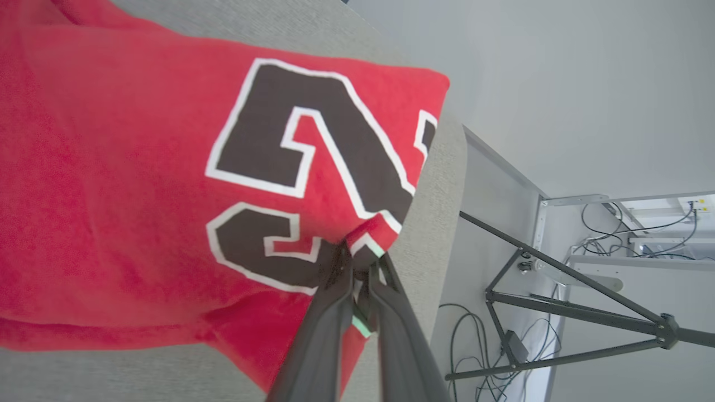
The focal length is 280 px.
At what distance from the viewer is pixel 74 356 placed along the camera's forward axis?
0.139 metres

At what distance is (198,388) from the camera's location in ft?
0.555

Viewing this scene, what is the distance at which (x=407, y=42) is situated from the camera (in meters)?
0.580

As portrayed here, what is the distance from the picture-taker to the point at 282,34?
0.218 m

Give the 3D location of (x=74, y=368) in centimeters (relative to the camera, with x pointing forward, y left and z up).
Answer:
(13.9, 15.0, -8.9)

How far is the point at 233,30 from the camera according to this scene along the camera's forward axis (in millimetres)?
196

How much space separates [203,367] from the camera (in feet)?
0.564

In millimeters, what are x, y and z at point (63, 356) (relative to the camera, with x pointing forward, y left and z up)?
(136, 153, -81)

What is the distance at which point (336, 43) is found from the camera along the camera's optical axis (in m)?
0.248

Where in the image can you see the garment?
[112,195]

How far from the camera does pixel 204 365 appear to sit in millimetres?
172
